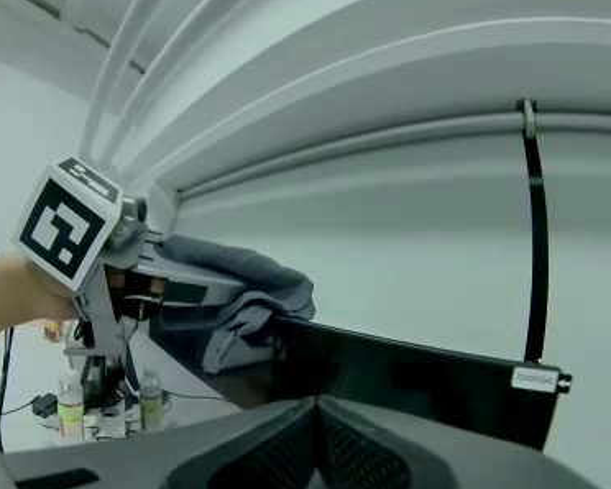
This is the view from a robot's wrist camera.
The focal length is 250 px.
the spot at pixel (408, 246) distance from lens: 575 mm
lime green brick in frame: no
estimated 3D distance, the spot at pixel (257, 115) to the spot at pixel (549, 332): 988 mm
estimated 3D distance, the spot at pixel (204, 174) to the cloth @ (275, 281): 1225 mm
